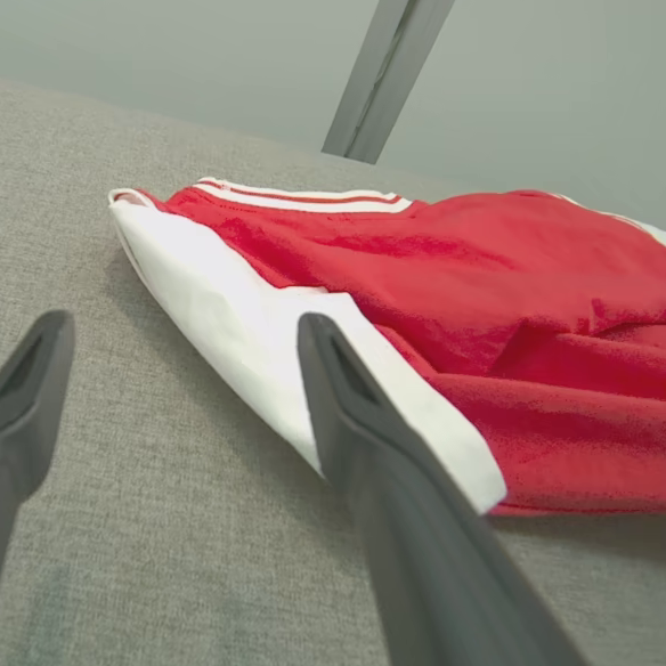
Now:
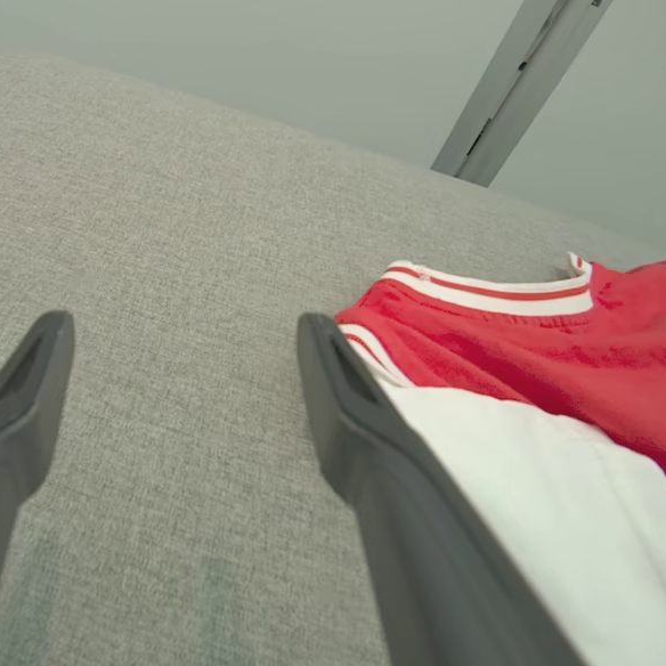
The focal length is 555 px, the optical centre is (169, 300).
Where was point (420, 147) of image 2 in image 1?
[305, 131]
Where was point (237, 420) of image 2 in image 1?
[95, 386]
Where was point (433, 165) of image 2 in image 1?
[324, 148]
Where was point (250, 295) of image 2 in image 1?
[113, 274]
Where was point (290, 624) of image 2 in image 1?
[141, 560]
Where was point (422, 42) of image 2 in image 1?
[296, 31]
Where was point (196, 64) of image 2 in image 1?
[86, 66]
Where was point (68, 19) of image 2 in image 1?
out of view
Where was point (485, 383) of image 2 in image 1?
hidden
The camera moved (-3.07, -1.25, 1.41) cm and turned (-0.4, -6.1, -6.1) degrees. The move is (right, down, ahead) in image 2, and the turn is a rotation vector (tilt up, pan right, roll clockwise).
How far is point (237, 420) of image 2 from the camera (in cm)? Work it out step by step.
In image 1: (95, 386)
Lens distortion: small
Corrected for the turn = (95, 386) rotated by (0.4, 6.1, 6.1) degrees = (146, 376)
Parallax in x = 146 - 237 = -91 px
Pixels from centre = 146 - 169 = -23 px
Depth = (focal length * move right - pixels from centre * move ahead) / parallax = (555 * (-3.07) - (-23) * 1.41) / (-91) = (-1703.85 - (-32.43)) / (-91) = -1671.42 / (-91) = 18.4 cm
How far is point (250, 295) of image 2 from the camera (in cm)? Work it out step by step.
In image 1: (113, 274)
Lens distortion: small
Corrected for the turn = (113, 274) rotated by (0.4, 6.1, 6.1) degrees = (175, 268)
Parallax in x = 175 - 250 = -75 px
Pixels from centre = 175 - 169 = 6 px
Depth = (focal length * move right - pixels from centre * move ahead) / parallax = (555 * (-3.07) - 6 * 1.41) / (-75) = (-1703.85 - 8.46) / (-75) = -1712.31 / (-75) = 22.8 cm
